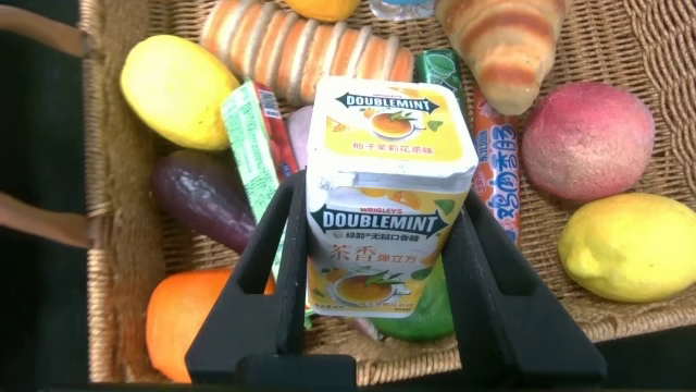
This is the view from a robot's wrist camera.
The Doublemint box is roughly 4.6 cm across.
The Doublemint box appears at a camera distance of 10.2 cm.
